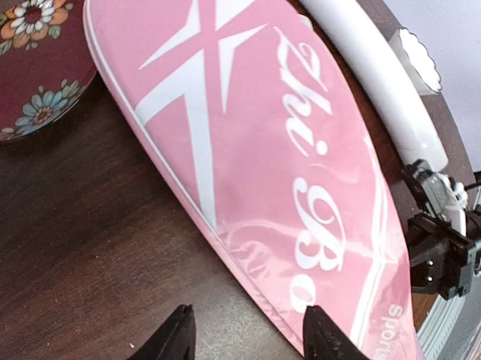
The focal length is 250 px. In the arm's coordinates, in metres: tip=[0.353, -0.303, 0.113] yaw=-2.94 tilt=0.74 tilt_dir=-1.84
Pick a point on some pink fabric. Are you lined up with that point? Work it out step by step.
Pink fabric: at (241, 110)
Going straight down, the gripper lands at: (197, 281)
Error right in the image ≈ 0.016 m
Error up in the image ≈ 0.124 m
Image right, in the arm's axes = (cos(yaw), sin(yaw)) = (cos(-2.94), sin(-2.94)) = (-0.980, -0.200)
Image up, in the arm's axes = (-sin(yaw), cos(yaw)) = (0.200, -0.980)
Move = error right × image right + error up × image up = 0.016 × (-0.980, -0.200) + 0.124 × (0.200, -0.980) = (0.009, -0.125) m
Goal = tip + move = (0.353, -0.303) + (0.009, -0.125) = (0.362, -0.428) m
Distance to move = √(0.009² + (-0.125)²) = 0.125 m
Lined up (within 0.02 m)? 0.125 ≥ 0.02, so no
